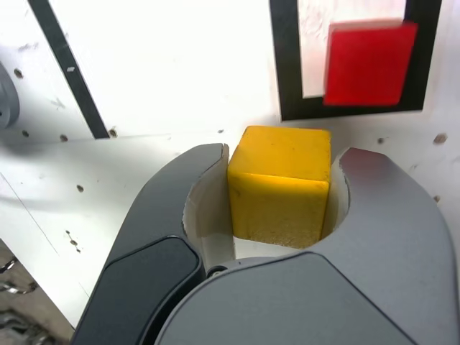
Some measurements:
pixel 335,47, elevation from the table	41 mm
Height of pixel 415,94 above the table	0 mm
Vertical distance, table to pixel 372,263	168 mm
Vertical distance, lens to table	213 mm
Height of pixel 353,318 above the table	181 mm
